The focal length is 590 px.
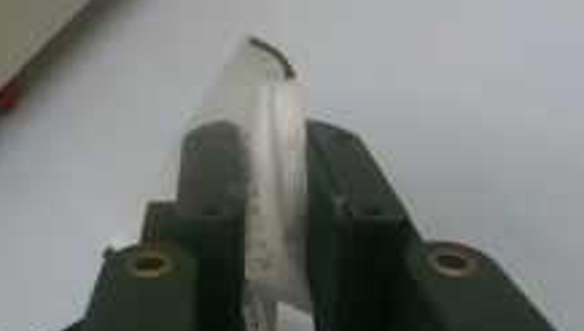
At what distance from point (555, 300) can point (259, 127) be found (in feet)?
0.27

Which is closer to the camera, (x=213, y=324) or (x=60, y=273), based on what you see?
(x=213, y=324)

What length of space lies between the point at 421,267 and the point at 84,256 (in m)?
0.11

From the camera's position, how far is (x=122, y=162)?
0.556 ft

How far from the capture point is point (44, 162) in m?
0.17

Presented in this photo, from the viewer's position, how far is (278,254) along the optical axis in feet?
0.30

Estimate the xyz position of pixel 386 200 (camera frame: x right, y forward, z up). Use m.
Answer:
(0.012, 0.079, -0.004)

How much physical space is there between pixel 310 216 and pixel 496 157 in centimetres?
9.0

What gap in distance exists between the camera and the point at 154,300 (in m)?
0.06

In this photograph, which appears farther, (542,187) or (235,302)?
(542,187)

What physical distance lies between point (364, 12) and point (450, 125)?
0.06 metres

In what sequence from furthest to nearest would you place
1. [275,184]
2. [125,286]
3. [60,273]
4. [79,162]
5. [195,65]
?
1. [195,65]
2. [79,162]
3. [60,273]
4. [275,184]
5. [125,286]

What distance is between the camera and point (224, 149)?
0.09 m

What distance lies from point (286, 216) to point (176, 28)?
0.13 meters

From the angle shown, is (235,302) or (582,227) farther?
(582,227)

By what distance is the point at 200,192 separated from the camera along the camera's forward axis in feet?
0.27

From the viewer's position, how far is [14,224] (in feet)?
0.52

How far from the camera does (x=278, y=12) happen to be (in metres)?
0.20

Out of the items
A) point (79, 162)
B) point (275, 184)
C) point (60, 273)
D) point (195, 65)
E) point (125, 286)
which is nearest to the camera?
point (125, 286)

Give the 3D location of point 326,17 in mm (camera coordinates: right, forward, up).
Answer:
(11, 202, 51)

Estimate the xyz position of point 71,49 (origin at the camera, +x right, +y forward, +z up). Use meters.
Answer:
(-0.080, 0.201, 0.042)

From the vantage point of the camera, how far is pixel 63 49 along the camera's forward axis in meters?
0.20
